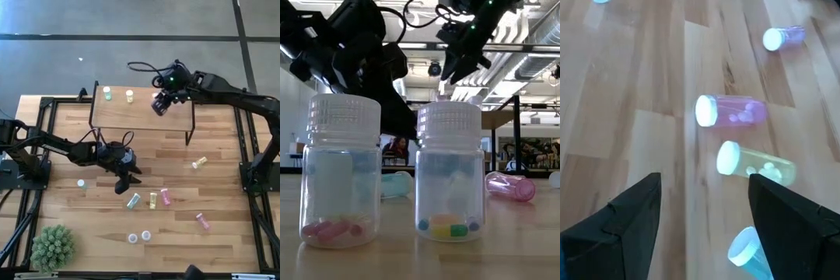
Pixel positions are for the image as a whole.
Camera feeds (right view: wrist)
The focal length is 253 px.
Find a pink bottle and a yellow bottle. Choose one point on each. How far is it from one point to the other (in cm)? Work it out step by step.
Pink bottle: pixel (730, 110), depth ~ 21.6 cm
Yellow bottle: pixel (755, 162), depth ~ 20.1 cm
Difference in the image plane ~ 4.7 cm
Depth difference = 21.6 - 20.1 = 1.5 cm
Straight-line distance = sqrt(difference in the image plane**2 + depth difference**2) = sqrt(4.7**2 + 1.5**2) = 4.9 cm
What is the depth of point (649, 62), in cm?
24.2
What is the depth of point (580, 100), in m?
0.197
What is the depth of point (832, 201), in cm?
22.8
